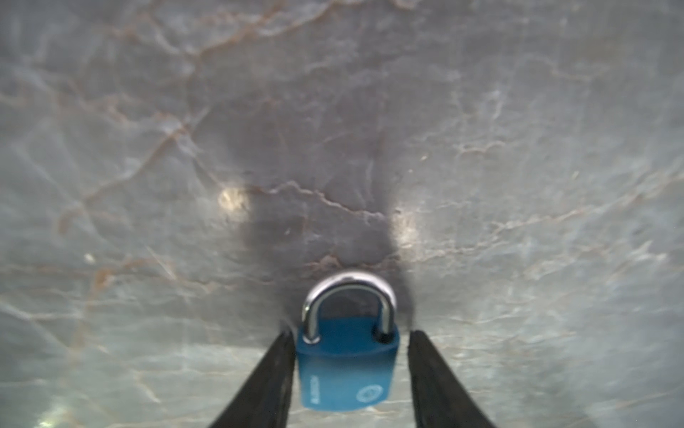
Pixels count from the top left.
If the photo is cropped starting at the lower edge, would the silver shackle be removed before the blue metal padlock?
no

If you slide a sheet of paper down over the printed photo from its top edge, which of the blue metal padlock or the silver shackle gets hidden first?
the silver shackle

